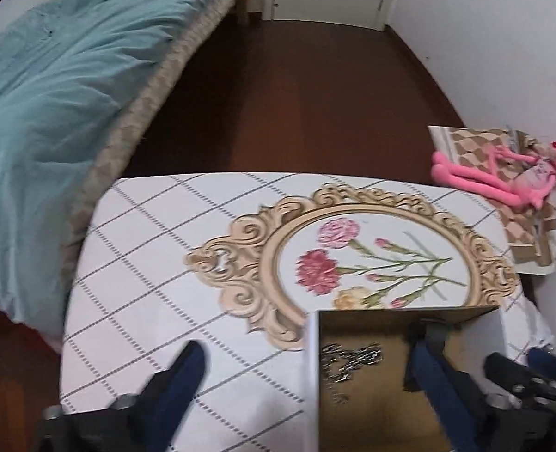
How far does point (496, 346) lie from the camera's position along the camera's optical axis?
18.2cm

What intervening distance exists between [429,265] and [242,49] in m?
1.665

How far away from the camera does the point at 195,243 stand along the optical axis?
297 millimetres

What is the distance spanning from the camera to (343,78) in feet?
4.233

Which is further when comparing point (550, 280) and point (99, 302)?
point (550, 280)

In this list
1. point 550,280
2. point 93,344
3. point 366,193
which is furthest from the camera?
point 550,280

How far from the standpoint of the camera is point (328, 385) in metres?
0.221

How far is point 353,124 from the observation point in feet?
3.596

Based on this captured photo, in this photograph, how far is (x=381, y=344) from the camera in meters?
0.239

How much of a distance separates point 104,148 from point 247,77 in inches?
42.62

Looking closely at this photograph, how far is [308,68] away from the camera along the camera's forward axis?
133.0 cm

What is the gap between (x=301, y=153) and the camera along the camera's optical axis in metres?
0.997

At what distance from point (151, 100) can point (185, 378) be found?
0.549 meters

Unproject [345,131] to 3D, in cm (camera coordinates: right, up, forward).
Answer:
(25.7, 38.3, 106.9)

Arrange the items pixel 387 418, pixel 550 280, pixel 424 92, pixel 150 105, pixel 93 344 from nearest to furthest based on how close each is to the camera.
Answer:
1. pixel 387 418
2. pixel 93 344
3. pixel 150 105
4. pixel 550 280
5. pixel 424 92

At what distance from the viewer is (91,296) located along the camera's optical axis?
263 millimetres

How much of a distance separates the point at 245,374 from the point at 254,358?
1.7 centimetres

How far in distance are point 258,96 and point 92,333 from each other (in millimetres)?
1166

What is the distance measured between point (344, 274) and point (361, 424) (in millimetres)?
150

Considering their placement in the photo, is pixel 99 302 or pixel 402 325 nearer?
pixel 402 325

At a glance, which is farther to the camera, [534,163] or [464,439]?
[534,163]

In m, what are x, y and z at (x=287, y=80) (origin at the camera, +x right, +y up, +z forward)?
(0.027, 0.716, 1.259)

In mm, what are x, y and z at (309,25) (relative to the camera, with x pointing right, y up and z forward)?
(184, 1526, 1738)
